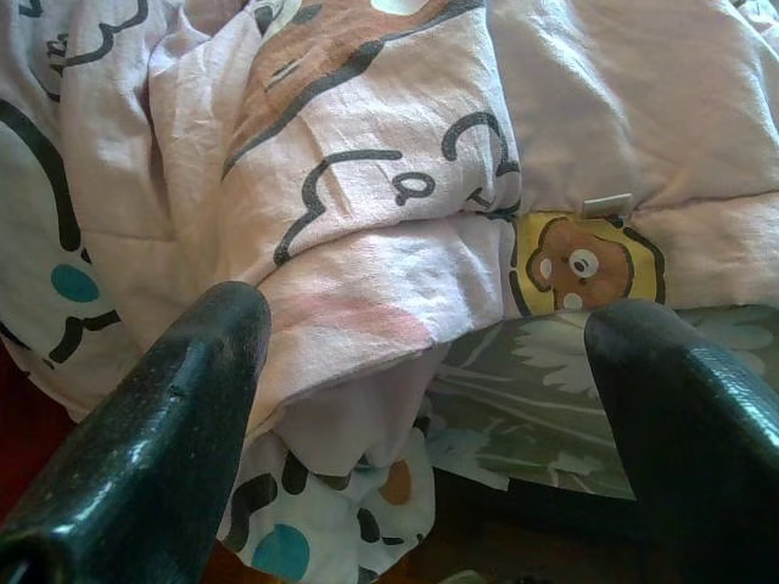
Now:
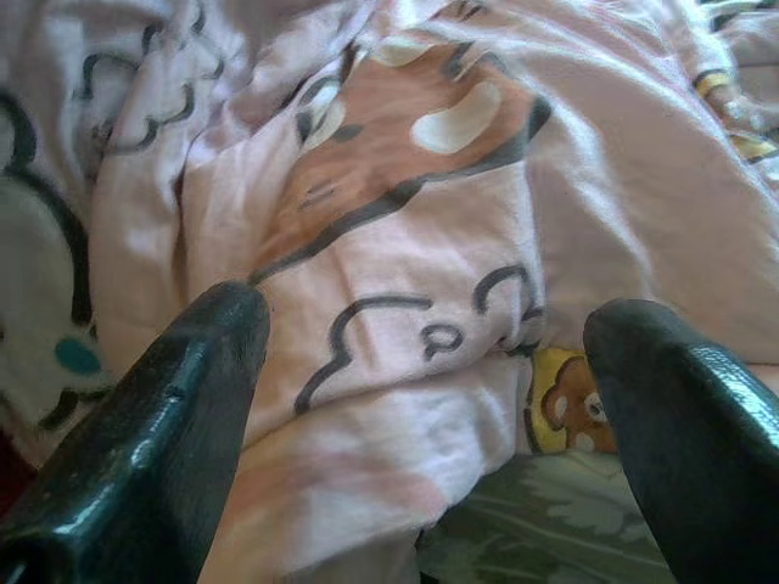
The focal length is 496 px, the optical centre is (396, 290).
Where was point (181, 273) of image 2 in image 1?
[160, 180]
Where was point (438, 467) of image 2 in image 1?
[420, 307]
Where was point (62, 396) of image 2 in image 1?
[67, 325]
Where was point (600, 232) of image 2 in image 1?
[570, 82]
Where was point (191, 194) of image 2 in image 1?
[158, 100]
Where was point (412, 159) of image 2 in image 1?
[372, 23]
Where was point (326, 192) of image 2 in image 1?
[290, 70]
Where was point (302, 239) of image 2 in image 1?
[270, 117]
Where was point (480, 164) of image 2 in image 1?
[439, 16]
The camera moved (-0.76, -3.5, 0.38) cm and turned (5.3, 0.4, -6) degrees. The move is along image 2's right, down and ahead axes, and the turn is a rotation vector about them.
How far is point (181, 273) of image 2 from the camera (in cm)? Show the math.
Same point in image 1: (160, 180)
Lens distortion: small
With the camera's turn undone = (160, 180) rotated by (-5.3, -0.4, 6) degrees = (170, 203)
Parallax in y = 203 - 273 = -70 px
Pixels from centre = 203 - 290 = -87 px
Depth = (focal length * move down - pixels from centre * move ahead) / parallax = (496 * (-3.5) - (-87) * 0.38) / (-70) = (-1736 - (-33.06)) / (-70) = -1702.94 / (-70) = 24.3 cm
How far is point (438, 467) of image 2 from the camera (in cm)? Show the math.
Same point in image 1: (420, 307)
Lens distortion: small
With the camera's turn undone = (420, 307) rotated by (-5.3, -0.4, 6) degrees = (412, 355)
Parallax in y = 355 - 467 = -112 px
Pixels from centre = 355 - 290 = 65 px
Depth = (focal length * move down - pixels from centre * move ahead) / parallax = (496 * (-3.5) - 65 * 0.38) / (-112) = (-1736 - 24.7) / (-112) = -1760.7 / (-112) = 15.7 cm
